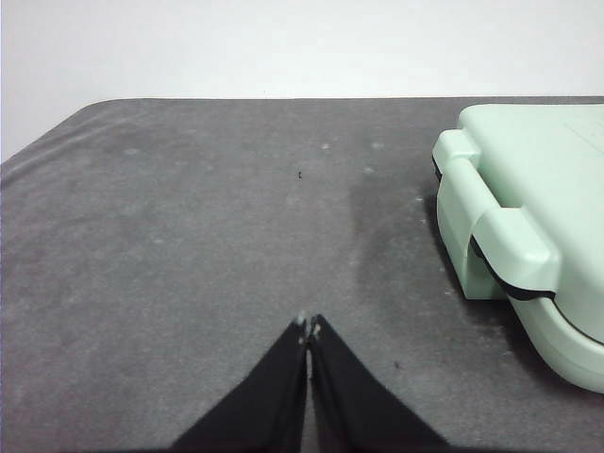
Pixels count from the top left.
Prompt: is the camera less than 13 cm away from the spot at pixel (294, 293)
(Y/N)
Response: N

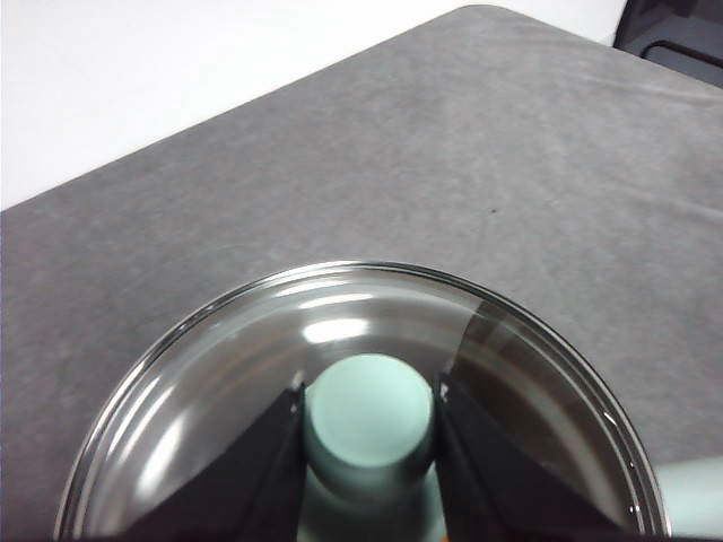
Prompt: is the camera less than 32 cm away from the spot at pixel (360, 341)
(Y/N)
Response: Y

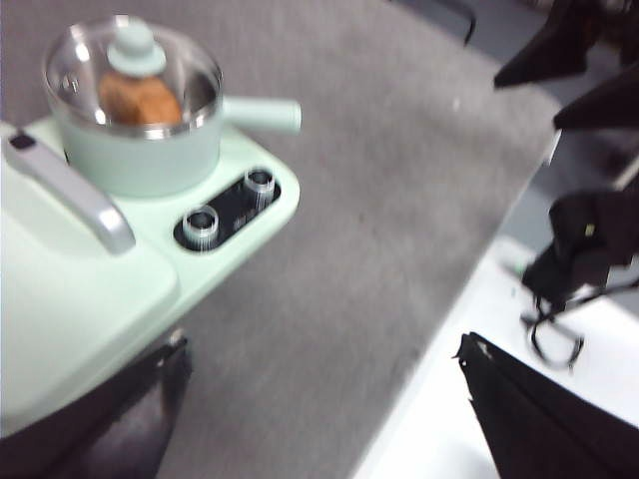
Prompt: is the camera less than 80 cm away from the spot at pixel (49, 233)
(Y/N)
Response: Y

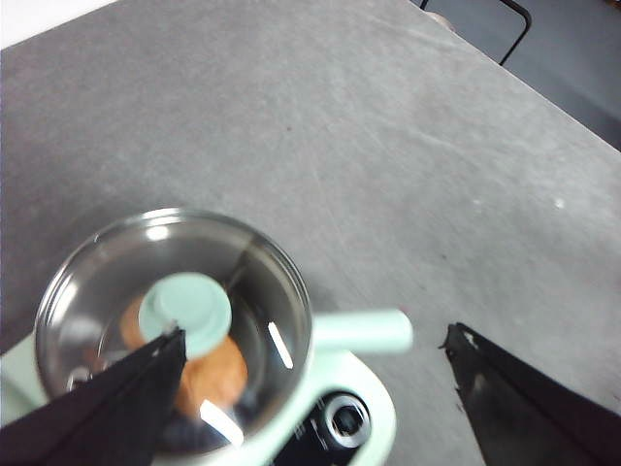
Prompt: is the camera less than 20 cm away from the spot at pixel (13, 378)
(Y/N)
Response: N

